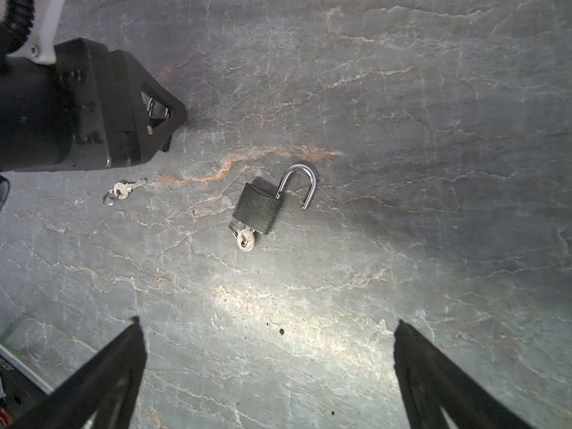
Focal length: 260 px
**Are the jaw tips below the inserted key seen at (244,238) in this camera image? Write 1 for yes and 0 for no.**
1

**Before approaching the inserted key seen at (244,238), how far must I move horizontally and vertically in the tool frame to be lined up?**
left: 1.7 cm, down: 3.7 cm

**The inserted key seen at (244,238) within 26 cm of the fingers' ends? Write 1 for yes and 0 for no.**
1

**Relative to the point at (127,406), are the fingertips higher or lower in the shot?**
higher

